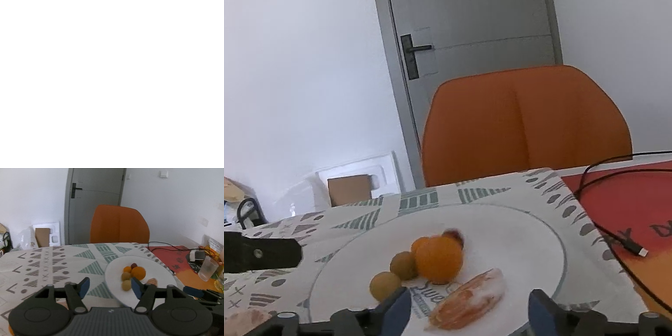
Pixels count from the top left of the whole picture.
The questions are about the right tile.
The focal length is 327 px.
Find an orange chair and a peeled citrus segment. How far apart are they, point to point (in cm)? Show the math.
Orange chair: pixel (524, 125), depth: about 74.6 cm
Peeled citrus segment: pixel (470, 306), depth: about 22.9 cm
Offset across the image: about 31.1 cm
Depth offset = 74.6 - 22.9 = 51.7 cm
Distance = sqrt(offset across the image^2 + depth offset^2) = sqrt(31.1^2 + 51.7^2) = 60.3 cm
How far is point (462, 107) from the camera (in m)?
0.70
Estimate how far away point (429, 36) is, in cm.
144.4
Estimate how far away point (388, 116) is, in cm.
160.6
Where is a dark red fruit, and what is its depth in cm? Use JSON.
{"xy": [455, 236], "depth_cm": 30.5}
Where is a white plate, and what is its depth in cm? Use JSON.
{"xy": [524, 242], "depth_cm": 27.9}
